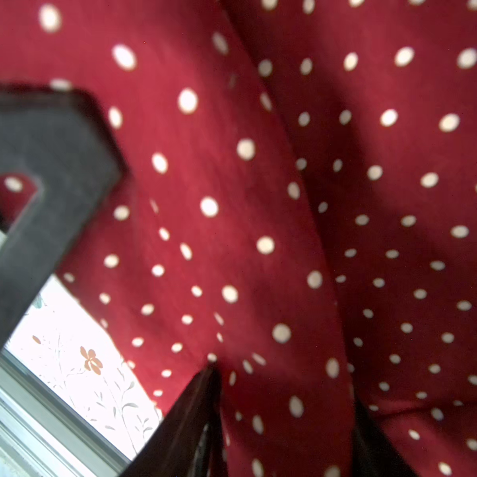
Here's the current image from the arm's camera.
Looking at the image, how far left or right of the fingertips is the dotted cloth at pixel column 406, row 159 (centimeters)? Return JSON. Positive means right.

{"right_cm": 4}

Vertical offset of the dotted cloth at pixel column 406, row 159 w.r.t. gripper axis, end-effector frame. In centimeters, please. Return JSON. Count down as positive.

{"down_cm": -7}

